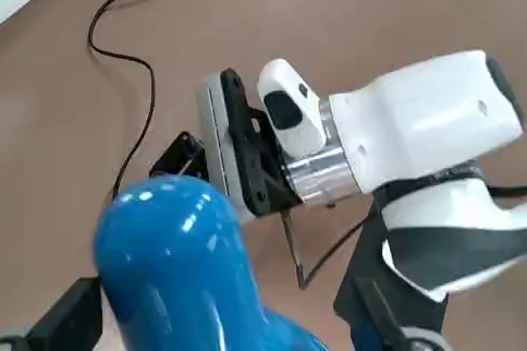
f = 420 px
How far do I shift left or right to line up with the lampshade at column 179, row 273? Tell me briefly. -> About 1.3 cm left.
